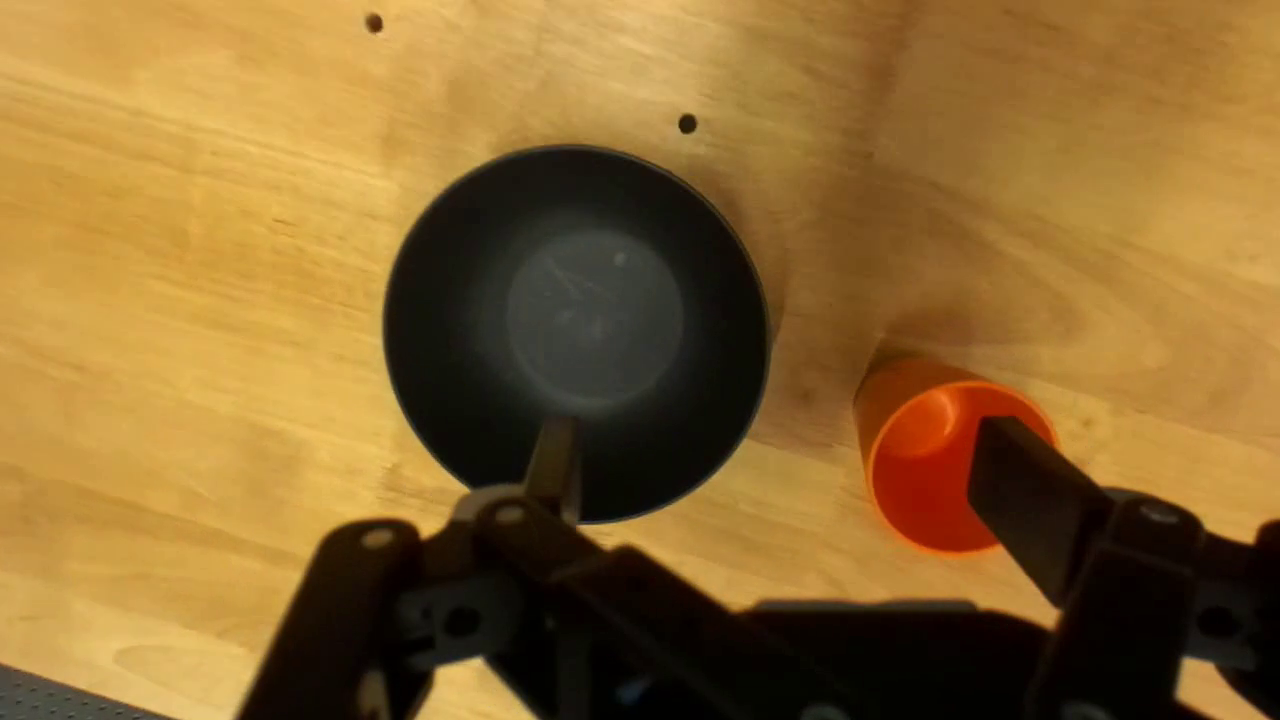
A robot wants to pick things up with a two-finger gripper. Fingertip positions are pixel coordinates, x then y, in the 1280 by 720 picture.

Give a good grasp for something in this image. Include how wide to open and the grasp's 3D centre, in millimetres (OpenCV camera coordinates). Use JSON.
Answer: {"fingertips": [[547, 114], [577, 255]], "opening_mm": 64, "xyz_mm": [-37, -81, 336]}

